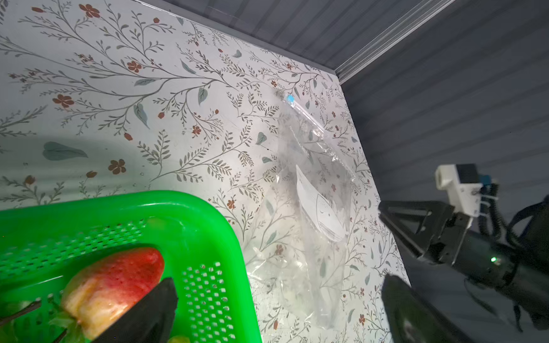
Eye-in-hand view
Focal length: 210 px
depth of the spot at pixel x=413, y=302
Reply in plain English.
Somewhere near 75 mm.
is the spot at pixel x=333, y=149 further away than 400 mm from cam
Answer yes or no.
Yes.
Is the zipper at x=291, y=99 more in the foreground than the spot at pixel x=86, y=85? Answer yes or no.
No.
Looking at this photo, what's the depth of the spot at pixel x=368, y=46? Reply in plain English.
I'd estimate 637 mm.
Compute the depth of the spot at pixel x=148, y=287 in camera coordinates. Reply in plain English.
Close to 194 mm.
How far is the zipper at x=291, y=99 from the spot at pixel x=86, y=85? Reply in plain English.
~326 mm
